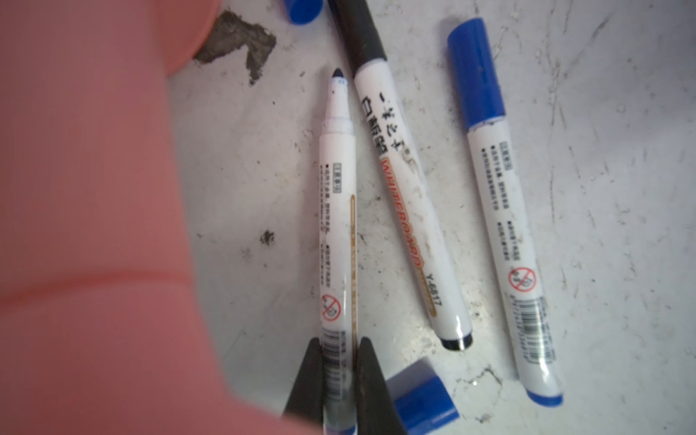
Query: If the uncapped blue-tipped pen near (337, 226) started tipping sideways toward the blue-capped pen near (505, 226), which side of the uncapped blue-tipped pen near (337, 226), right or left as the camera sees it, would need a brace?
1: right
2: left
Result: 1
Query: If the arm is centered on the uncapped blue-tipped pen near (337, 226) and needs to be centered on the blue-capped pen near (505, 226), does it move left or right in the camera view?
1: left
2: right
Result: 2
